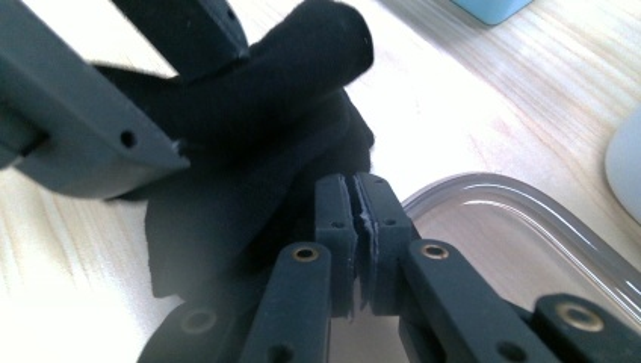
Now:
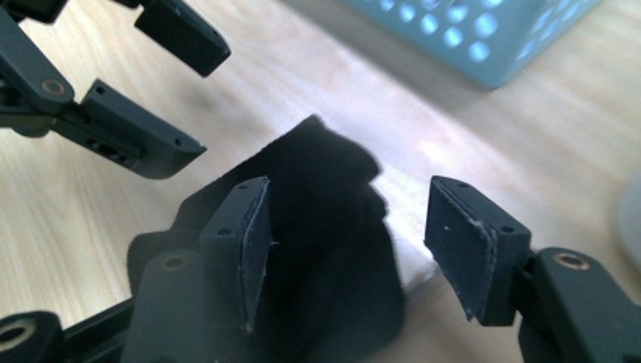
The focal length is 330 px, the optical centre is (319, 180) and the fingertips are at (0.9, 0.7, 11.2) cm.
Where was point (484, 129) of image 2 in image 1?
[478, 65]
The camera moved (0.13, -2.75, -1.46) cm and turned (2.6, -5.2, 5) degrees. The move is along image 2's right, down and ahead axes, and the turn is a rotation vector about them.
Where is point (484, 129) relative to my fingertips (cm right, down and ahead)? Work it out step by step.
In image 1: (478, 65)
Lens distortion: small
With the camera's turn undone = (478, 65) rotated by (-2.6, 5.2, -5) degrees = (503, 61)
Shift in y = 61 − 129 = -68 px
Pixels from centre = 61 − 180 = -119 px
Depth = (focal length × move down − pixels from centre × move ahead) ÷ shift = (330 × (-2.75) − (-119) × (-1.46)) ÷ (-68) = (-907.5 − 173.74) ÷ (-68) = -1081.24 ÷ (-68) = 15.9 cm
Right of the camera = (x − centre x) × depth ÷ focal length = (484 − 319) × 15.9 ÷ 330 = 8.0 cm
Down from the camera = (y − centre y) × depth ÷ focal length = (129 − 180) × 15.9 ÷ 330 = -2.5 cm
From the fingertips = (right, down, depth) − fingertips = (8.0, -2.5, 15.9) − (0.9, 0.7, 11.2) = (7.1, -3.2, 4.7) cm
Would the fingertips close on that exact spot? no
